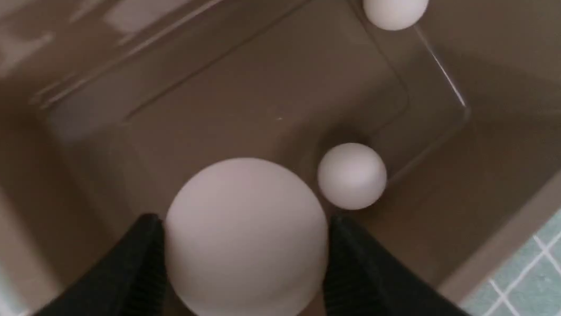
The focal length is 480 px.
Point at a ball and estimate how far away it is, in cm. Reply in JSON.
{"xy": [351, 168], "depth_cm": 27.8}
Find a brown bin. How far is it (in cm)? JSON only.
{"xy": [166, 55], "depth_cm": 29.5}
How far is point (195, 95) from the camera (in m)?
0.295
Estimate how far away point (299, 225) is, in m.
0.105
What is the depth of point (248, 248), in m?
0.102
